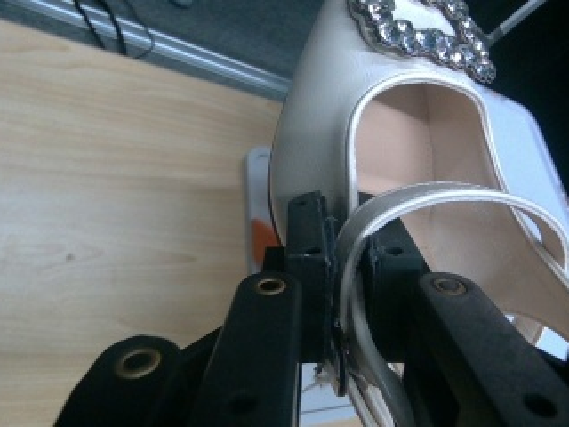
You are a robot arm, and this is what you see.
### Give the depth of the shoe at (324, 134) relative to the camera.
about 134 mm

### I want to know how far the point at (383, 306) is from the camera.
about 81 mm

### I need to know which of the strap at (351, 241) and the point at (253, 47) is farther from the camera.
the point at (253, 47)

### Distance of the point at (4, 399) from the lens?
about 241 mm

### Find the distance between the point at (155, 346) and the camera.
about 61 mm

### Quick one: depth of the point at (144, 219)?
about 326 mm

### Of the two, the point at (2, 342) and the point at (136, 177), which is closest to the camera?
the point at (2, 342)

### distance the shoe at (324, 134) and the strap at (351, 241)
about 55 mm

